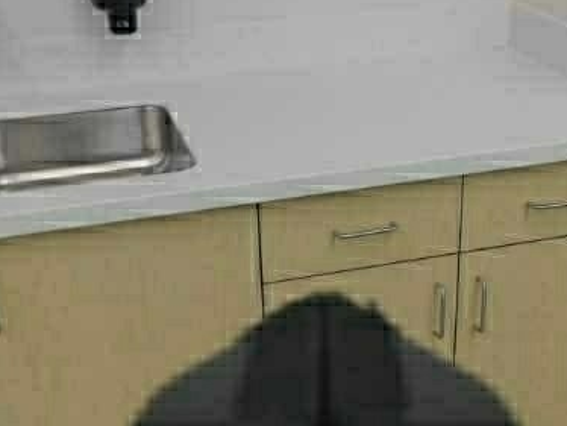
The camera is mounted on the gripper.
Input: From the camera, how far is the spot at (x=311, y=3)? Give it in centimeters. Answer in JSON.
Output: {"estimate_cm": 194}
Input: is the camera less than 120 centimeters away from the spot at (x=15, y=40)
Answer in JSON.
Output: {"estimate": false}
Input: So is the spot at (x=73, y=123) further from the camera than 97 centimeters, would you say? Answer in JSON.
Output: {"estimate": true}
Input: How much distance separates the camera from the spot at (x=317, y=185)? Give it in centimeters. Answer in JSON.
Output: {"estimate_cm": 147}
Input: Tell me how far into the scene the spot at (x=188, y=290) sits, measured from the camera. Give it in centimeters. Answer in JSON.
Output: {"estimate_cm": 151}
